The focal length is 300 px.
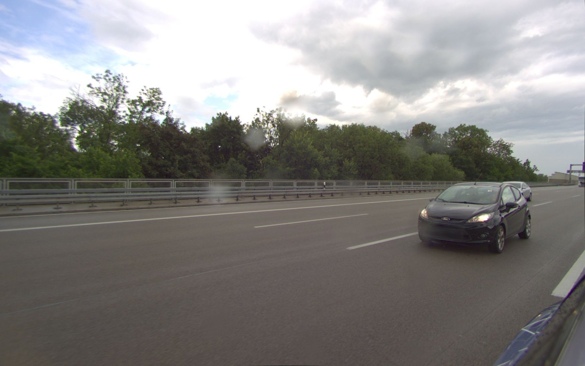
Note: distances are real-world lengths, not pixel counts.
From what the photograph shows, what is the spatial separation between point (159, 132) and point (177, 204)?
9501 millimetres

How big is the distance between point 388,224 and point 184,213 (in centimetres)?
801

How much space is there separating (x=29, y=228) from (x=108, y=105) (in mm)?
27210

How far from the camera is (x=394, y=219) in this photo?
37.3 feet

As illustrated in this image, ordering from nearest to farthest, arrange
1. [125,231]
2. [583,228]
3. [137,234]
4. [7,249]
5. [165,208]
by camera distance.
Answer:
1. [7,249]
2. [137,234]
3. [125,231]
4. [583,228]
5. [165,208]

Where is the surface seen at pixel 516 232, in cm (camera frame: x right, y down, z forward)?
(532, 119, 707)

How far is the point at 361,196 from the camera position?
25.5 meters

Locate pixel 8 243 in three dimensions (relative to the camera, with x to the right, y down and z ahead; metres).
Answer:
(-6.28, 1.38, 6.79)

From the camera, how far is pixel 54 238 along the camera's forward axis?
722cm

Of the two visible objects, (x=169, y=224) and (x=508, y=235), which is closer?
(x=508, y=235)

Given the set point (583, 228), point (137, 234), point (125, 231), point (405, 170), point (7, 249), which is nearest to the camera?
point (7, 249)

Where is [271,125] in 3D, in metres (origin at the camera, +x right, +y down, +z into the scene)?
(-2.16, -6.47, 37.83)

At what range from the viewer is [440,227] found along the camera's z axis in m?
6.79

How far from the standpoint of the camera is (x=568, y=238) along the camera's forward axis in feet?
25.5

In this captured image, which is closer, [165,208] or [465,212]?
[465,212]

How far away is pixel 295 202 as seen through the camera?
19249 mm

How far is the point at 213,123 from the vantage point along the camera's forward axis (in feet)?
151

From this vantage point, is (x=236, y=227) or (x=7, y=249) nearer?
(x=7, y=249)

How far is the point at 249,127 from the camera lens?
129 ft

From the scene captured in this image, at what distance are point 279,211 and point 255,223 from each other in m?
4.08

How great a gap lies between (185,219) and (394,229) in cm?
731

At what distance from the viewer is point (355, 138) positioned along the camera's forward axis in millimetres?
48835

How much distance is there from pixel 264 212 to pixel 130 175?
1080cm
